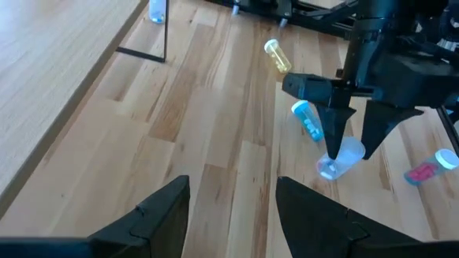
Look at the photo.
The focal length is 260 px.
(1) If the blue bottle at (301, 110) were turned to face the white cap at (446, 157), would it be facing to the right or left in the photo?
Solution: right
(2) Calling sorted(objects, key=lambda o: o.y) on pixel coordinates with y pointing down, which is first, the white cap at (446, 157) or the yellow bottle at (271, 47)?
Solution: the yellow bottle
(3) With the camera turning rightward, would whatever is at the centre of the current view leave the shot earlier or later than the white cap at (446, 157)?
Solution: earlier
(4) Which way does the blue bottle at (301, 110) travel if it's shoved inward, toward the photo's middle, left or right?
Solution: left
